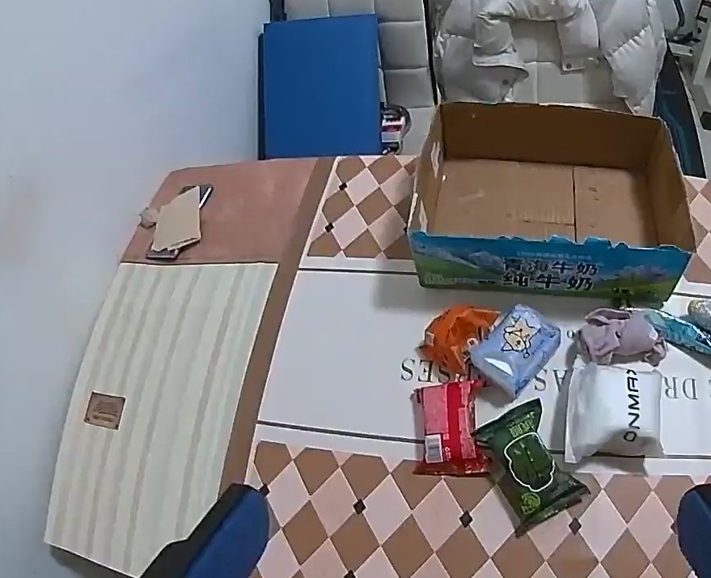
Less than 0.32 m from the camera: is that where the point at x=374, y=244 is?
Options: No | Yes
No
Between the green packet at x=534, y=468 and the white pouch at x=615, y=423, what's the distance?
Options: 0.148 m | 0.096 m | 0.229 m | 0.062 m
0.096 m
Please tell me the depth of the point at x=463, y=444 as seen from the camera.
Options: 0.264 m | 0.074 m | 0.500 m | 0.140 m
0.500 m
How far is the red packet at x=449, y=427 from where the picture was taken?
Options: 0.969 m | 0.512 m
0.512 m
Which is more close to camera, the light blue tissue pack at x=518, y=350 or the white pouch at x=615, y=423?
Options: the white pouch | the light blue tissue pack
the white pouch
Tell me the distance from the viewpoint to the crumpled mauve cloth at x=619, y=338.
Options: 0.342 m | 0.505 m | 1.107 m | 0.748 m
0.505 m
